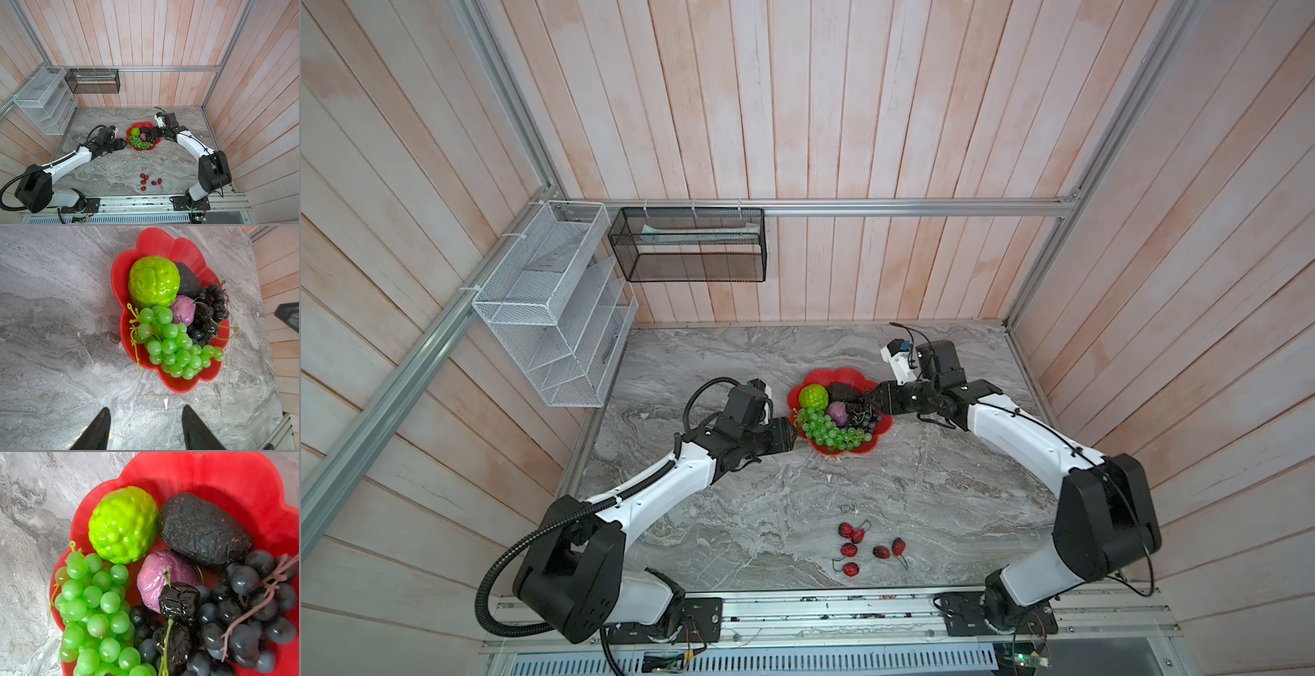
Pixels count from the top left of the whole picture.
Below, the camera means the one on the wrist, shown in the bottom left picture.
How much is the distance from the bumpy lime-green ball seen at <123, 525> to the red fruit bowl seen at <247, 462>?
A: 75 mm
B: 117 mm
B: 117 mm

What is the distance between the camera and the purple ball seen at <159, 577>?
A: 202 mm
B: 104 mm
A: 202 mm

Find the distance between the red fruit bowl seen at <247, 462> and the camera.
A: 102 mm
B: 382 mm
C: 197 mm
C: 197 mm

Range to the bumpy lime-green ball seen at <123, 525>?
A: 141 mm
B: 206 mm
B: 206 mm

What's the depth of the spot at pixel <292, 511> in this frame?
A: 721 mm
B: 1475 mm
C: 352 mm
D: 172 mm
D: 172 mm

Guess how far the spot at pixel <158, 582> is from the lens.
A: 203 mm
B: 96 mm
A: 203 mm

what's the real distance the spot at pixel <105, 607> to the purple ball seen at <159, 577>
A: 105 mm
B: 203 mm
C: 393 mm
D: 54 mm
D: 54 mm

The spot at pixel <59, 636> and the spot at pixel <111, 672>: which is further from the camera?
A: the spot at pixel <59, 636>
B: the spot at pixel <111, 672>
A: the spot at pixel <59, 636>

